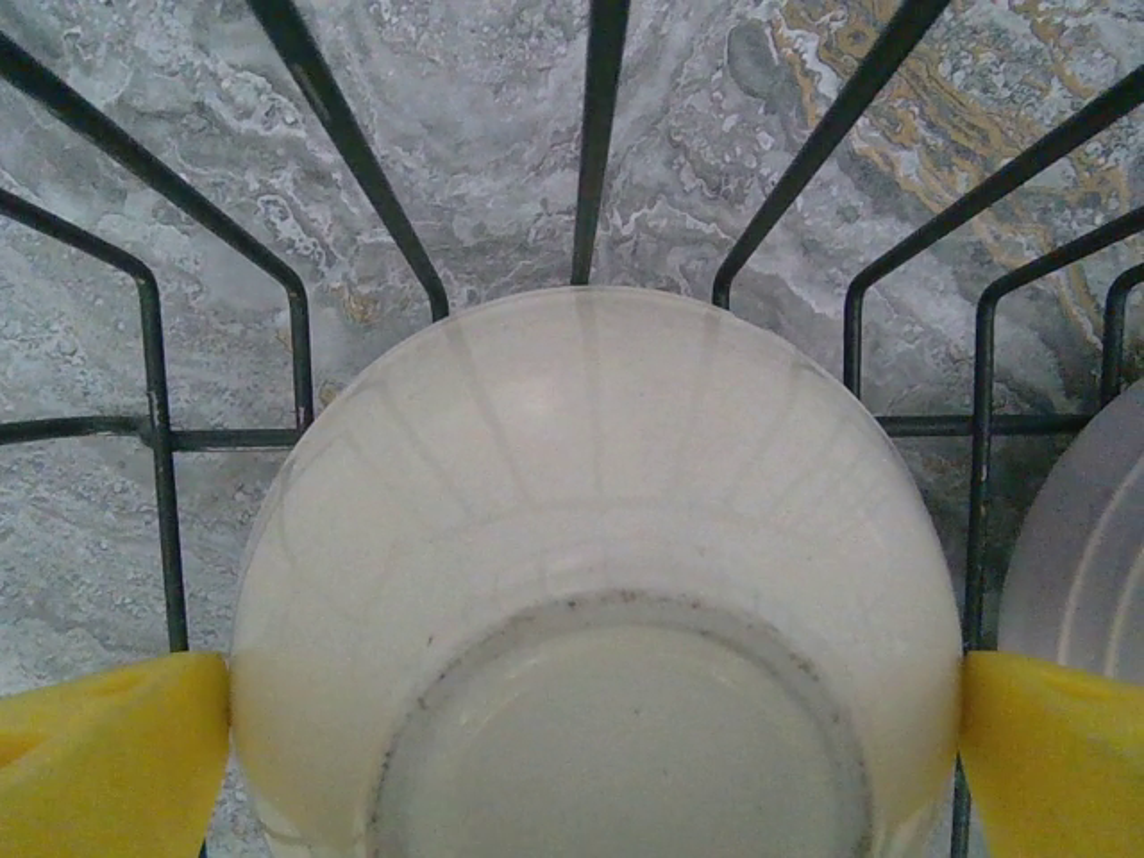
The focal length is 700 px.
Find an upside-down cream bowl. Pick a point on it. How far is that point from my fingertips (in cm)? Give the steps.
Where the fingertips would meet: pixel (590, 693), depth ≈ 9.3 cm
Upside-down cream bowl: pixel (599, 572), depth ≈ 6.9 cm
Forward = object depth - fingertip depth = 6.9 - 9.3 = -2.4 cm
Right of the fingertips ≈ 0.1 cm
Down from the fingertips ≈ -2.1 cm
Distance = √(forward² + right² + down²) = √((-2.4)² + 0.1² + (-2.1)²) = 3.2 cm
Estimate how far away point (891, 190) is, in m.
0.149
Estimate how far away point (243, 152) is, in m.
0.142
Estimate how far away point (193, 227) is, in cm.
14.4
